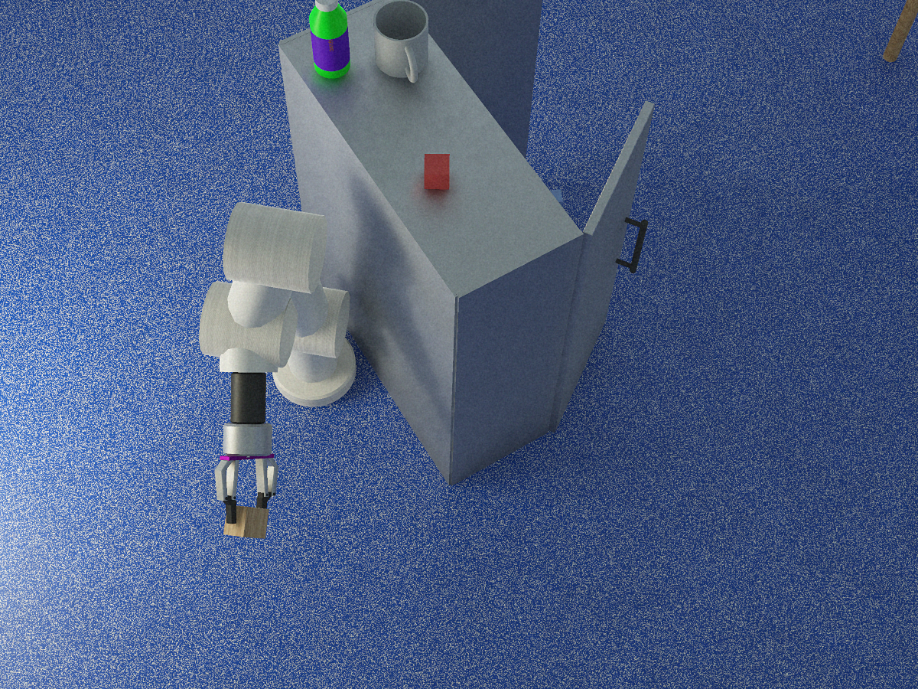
<question>Which lies at a shorter distance from the camera: the mug near <401, 27> or pixel <212, 277>?</question>
<answer>mug near <401, 27></answer>
<question>Which lies at a shorter distance from the camera: pixel <294, 204> or the cube near <249, 523>?</question>
<answer>cube near <249, 523></answer>
<question>How far back from the lens is the block near <437, 171>? (Unit: feet) Round it.</question>
<answer>6</answer>
<question>If you measured from the camera, would the bottle near <330, 39> or pixel <411, 561> be closer?</question>
<answer>bottle near <330, 39></answer>
<question>Which of pixel <307, 396> or pixel <394, 107> is the shorter distance from the camera?</question>
<answer>pixel <394, 107></answer>
<question>From the camera, how far is pixel <444, 477>? (Unit: feet) Round it.</question>
<answer>7</answer>
<question>what is distance of pixel <351, 109> to the camera
(Unit: feet) Round it.</question>
<answer>6</answer>
